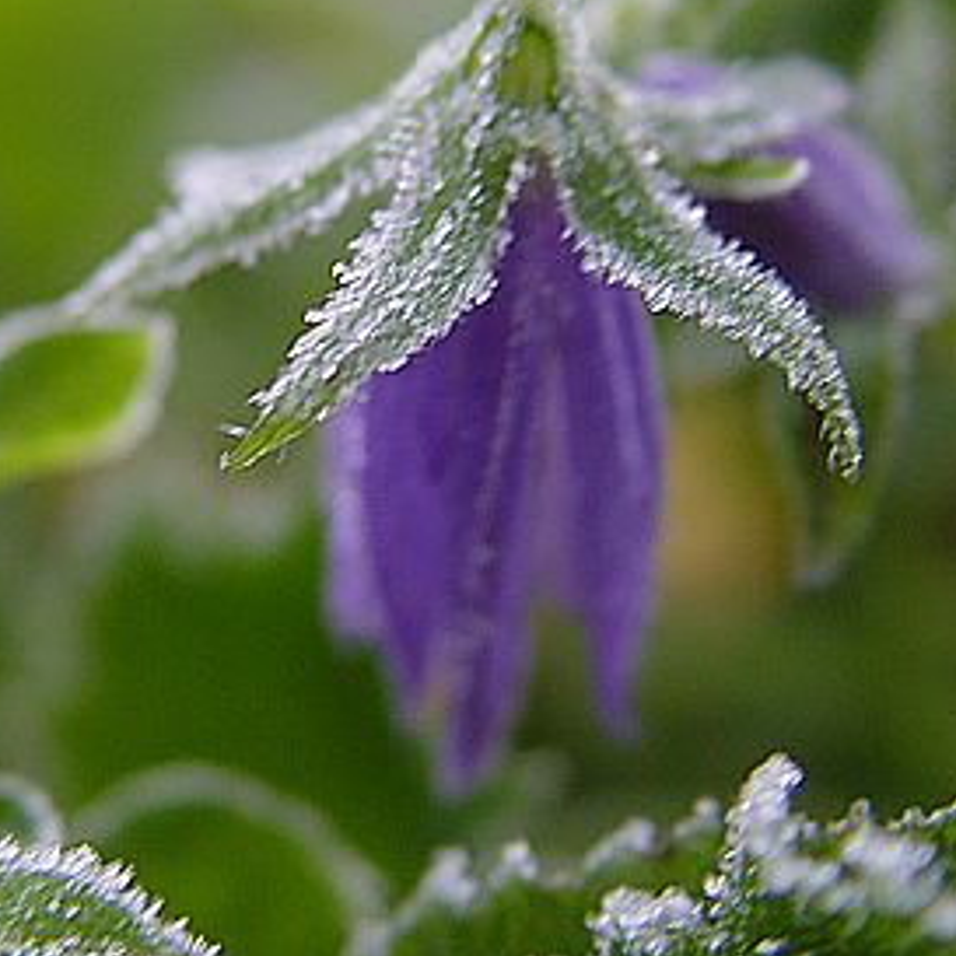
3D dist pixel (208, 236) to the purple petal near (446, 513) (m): 0.013
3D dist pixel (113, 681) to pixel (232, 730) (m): 0.006
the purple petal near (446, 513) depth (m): 0.137
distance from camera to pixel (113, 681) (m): 0.168
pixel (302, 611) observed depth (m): 0.169
